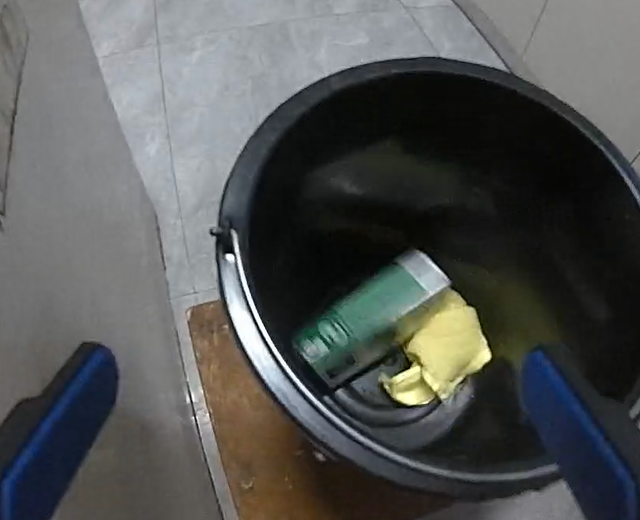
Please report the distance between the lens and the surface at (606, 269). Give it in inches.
approx. 10.2 inches
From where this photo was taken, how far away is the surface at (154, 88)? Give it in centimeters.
approx. 112.7 centimeters
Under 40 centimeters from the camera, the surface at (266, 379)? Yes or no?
yes
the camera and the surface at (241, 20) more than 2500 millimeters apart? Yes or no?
no
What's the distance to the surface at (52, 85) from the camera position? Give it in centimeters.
approx. 37.1 centimeters
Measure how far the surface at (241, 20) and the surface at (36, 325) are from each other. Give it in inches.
approx. 49.1 inches
